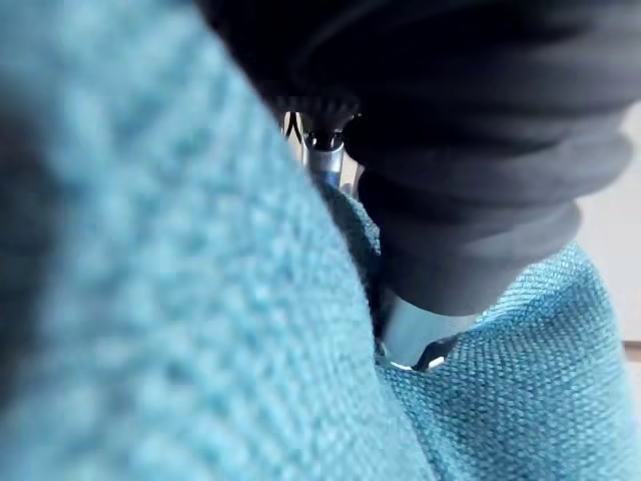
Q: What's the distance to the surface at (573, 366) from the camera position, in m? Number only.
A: 0.084
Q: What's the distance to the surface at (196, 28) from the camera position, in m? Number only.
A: 0.036
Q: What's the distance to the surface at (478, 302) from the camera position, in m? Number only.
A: 0.077
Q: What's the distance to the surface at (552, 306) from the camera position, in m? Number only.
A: 0.095
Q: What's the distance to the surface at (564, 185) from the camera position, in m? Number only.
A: 0.062
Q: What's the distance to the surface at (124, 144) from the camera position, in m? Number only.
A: 0.039
